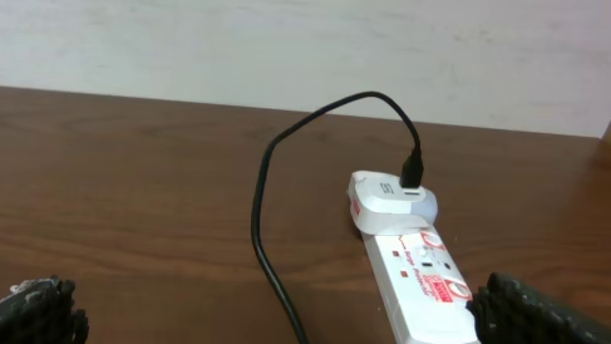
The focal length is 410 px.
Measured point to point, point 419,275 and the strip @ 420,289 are 14 mm apart.
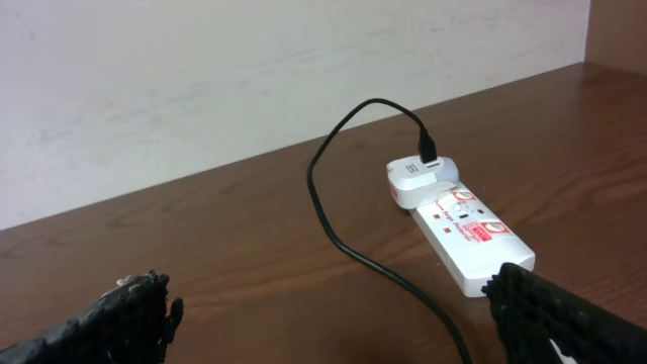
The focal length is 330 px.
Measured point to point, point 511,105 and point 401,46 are 207 mm apart.
